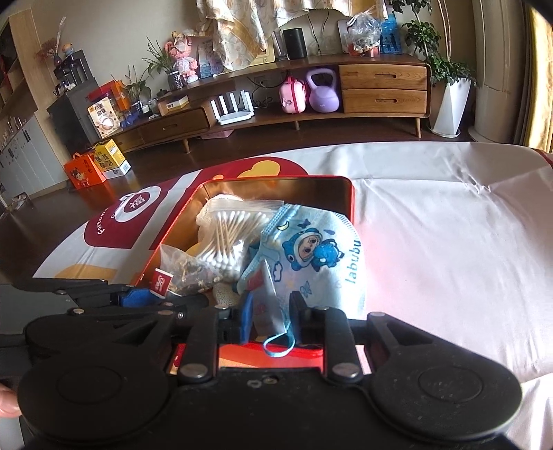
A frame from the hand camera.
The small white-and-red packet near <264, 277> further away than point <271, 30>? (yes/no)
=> no
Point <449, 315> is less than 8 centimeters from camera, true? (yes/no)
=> no
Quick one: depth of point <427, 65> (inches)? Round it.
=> It's roughly 37 inches from the lens.
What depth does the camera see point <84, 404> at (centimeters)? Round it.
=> I'd estimate 3 centimeters.
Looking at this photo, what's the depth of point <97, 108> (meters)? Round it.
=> 1.52 meters.
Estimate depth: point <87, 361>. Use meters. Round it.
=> About 0.05 meters.
